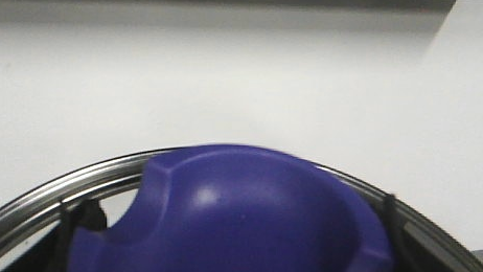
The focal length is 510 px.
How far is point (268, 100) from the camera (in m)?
0.434
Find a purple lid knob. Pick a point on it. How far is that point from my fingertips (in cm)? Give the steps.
Where the fingertips would meet: pixel (230, 238), depth ≈ 11.6 cm
Purple lid knob: pixel (245, 256), depth ≈ 11.0 cm
Forward = object depth - fingertip depth = 11.0 - 11.6 = -0.6 cm
Right of the fingertips ≈ 0.3 cm
Down from the fingertips ≈ 0.2 cm
Straight-line distance = √(forward² + right² + down²) = √((-0.6)² + 0.3² + 0.2²) = 0.7 cm
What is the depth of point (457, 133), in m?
0.512
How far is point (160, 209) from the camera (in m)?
0.107
